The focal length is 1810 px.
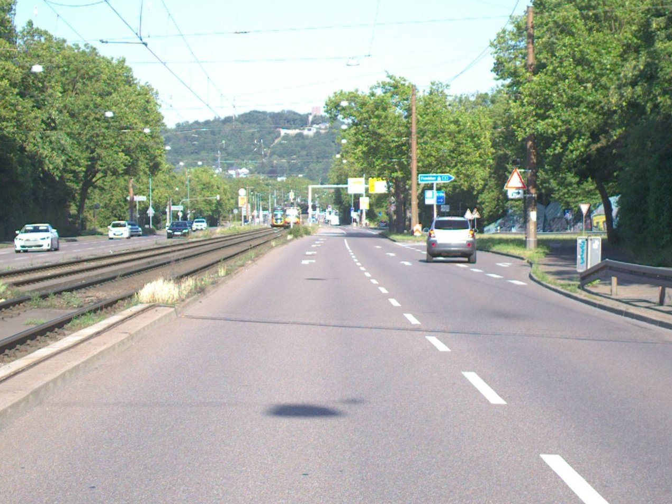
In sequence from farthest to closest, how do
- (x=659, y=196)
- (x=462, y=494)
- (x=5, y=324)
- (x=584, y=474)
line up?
(x=659, y=196) → (x=5, y=324) → (x=584, y=474) → (x=462, y=494)

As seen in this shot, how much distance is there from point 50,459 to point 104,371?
5867 mm

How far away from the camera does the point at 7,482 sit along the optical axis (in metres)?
9.92

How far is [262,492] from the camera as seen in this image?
9.79 meters

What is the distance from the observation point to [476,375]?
56.5 ft

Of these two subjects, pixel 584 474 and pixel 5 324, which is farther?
pixel 5 324

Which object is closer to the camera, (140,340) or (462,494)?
(462,494)

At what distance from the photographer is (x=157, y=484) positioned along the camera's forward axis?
9.97m

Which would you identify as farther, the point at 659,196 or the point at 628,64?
the point at 628,64

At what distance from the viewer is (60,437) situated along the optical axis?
1193cm

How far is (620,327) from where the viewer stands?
85.3 ft

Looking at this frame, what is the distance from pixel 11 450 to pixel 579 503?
12.0 ft

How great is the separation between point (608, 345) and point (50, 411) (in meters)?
10.5

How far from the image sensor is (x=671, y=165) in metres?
54.9

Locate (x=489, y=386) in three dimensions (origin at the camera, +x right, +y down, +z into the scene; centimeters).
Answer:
(136, 118, 1608)

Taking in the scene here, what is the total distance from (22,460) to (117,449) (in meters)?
0.79

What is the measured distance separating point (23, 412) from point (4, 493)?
2810 millimetres

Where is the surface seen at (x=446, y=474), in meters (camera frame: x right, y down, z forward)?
(0.64, 1.28, 10.51)

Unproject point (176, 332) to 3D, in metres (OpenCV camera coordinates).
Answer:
(-1.98, 1.00, 22.58)

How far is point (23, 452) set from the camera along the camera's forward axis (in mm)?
11037

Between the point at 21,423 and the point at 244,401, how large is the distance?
2.52m

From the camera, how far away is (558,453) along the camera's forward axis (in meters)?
11.6

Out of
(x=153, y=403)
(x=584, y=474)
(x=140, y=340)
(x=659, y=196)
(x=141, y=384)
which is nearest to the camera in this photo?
(x=584, y=474)
